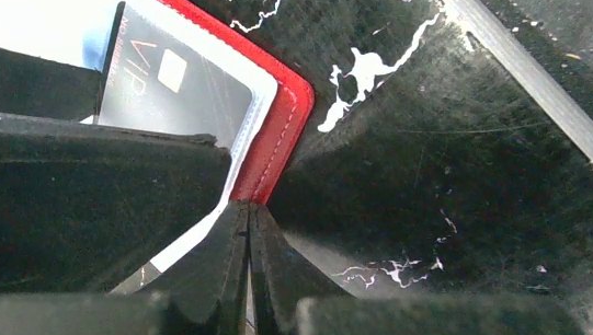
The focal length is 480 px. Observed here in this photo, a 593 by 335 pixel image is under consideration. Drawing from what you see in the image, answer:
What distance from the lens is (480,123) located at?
10.2 centimetres

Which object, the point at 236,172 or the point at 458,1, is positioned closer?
the point at 458,1

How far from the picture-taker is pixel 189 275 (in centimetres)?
8.5

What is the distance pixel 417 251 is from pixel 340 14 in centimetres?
6.1

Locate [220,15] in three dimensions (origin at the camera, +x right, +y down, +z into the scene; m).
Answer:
(-0.022, -0.043, 0.132)

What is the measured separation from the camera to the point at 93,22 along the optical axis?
155 millimetres

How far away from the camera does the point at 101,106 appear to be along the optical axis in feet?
0.53

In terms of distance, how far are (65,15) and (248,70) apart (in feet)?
0.28

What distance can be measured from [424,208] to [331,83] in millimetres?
38

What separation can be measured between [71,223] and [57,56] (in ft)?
0.41

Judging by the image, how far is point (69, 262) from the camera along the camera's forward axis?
7.6 centimetres

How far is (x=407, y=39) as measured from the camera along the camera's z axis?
10.5cm

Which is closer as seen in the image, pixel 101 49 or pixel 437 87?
pixel 437 87

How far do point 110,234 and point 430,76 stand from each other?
7.3 cm

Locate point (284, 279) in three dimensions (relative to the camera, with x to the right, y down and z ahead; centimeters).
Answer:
(-0.2, 2.0, 8.5)

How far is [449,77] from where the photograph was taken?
102mm

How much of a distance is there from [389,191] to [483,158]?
2.5 centimetres

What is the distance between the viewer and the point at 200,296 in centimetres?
7.5

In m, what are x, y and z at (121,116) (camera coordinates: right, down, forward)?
(-0.061, -0.018, 0.159)

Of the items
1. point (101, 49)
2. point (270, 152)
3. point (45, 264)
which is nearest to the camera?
point (45, 264)

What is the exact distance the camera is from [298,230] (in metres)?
0.14

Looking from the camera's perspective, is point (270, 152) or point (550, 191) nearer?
point (550, 191)

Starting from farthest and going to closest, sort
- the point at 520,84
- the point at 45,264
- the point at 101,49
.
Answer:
the point at 101,49
the point at 520,84
the point at 45,264
